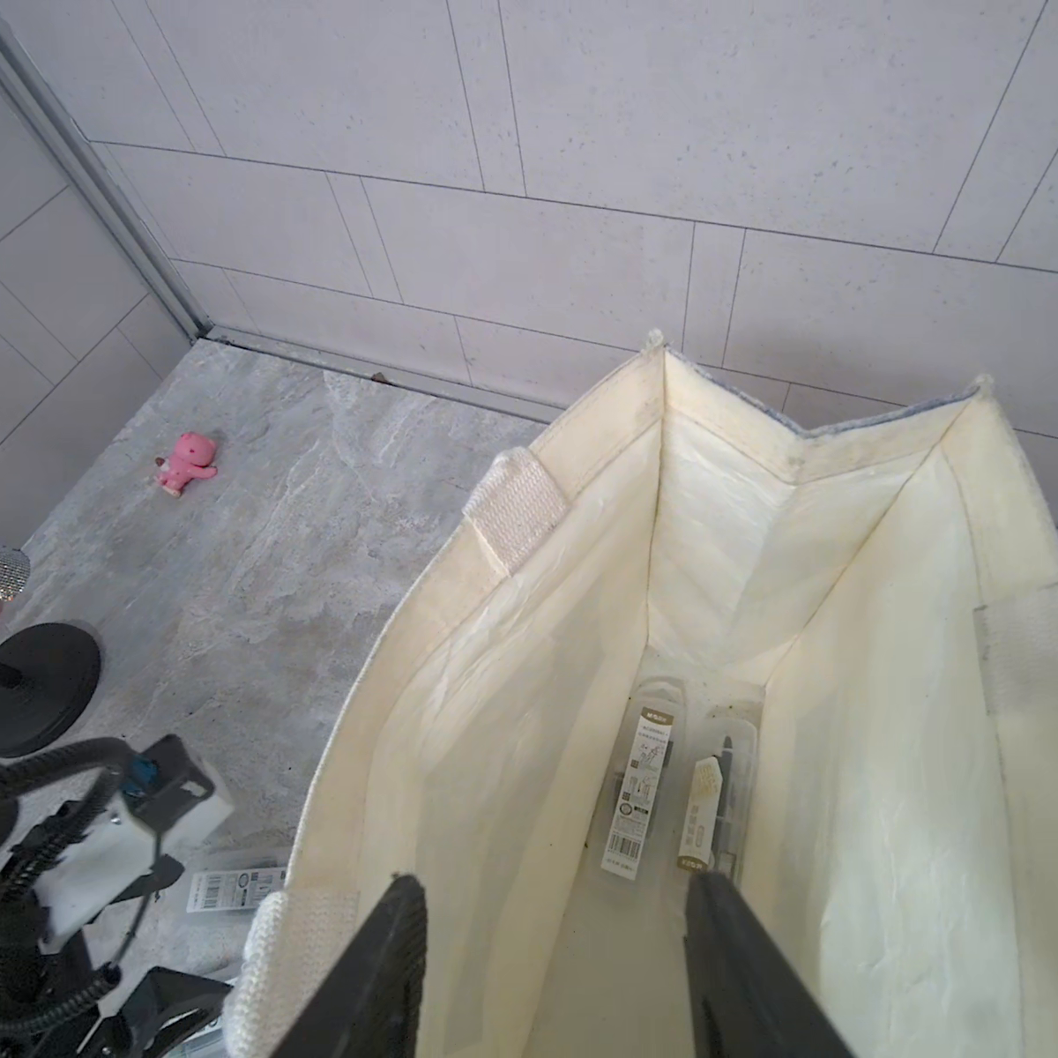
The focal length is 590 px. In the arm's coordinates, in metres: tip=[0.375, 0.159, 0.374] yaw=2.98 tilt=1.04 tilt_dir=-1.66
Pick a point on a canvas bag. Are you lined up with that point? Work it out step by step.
Canvas bag: pixel (845, 563)
Where the gripper would land if lowered straight down: (618, 952)
Offset right in the picture ≈ 0.138 m
Offset up in the picture ≈ 0.169 m
Picture right, in the arm's axes = (cos(yaw), sin(yaw)) = (cos(2.98), sin(2.98)) = (-0.987, 0.161)
Picture up, in the arm's axes = (-sin(yaw), cos(yaw)) = (-0.161, -0.987)
Move = offset right × picture right + offset up × picture up = 0.138 × (-0.987, 0.161) + 0.169 × (-0.161, -0.987) = (-0.163, -0.145) m
Target = tip + move = (0.375, 0.159) + (-0.163, -0.145) = (0.212, 0.014) m
Distance to move = √((-0.163)² + (-0.145)²) = 0.218 m
Lined up (within 0.02 m)? 0.218 ≥ 0.02, so no
